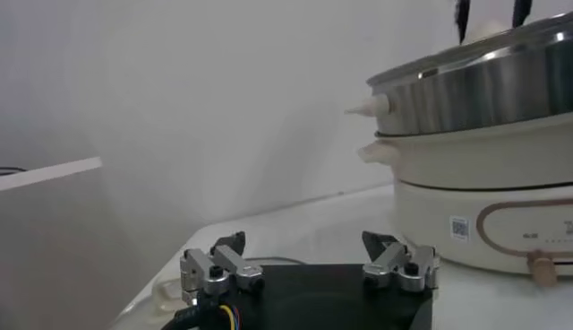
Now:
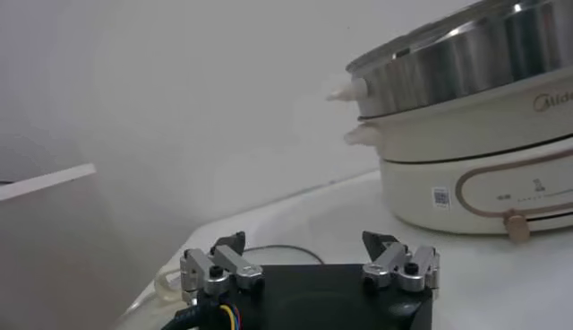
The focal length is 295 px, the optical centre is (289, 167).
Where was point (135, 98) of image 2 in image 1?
[148, 94]
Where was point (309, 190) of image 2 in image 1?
[316, 201]
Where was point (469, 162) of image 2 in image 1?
[493, 195]
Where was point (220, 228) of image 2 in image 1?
[220, 230]
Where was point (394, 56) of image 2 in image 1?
[420, 76]
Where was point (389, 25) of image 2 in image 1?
[410, 39]
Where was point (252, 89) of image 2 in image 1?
[266, 94]
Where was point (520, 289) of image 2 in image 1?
out of view
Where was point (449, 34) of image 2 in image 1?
[483, 58]
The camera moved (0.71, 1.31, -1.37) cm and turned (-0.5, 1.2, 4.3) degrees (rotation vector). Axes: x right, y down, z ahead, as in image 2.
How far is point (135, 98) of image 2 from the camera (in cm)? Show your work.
Match in image 1: (148, 94)
Lens distortion: small
Corrected for the turn = (148, 94) rotated by (0.5, -1.2, -4.3) degrees = (135, 102)
Disparity in y = 102 - 98 = 4 px, too small to triangulate
Depth ≈ 68.3 cm
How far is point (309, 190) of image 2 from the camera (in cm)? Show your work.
Match in image 1: (316, 201)
Lens distortion: small
Corrected for the turn = (316, 201) rotated by (0.5, -1.2, -4.3) degrees = (312, 196)
Disparity in y = 196 - 190 = 6 px, too small to triangulate
Depth ≈ 72.3 cm
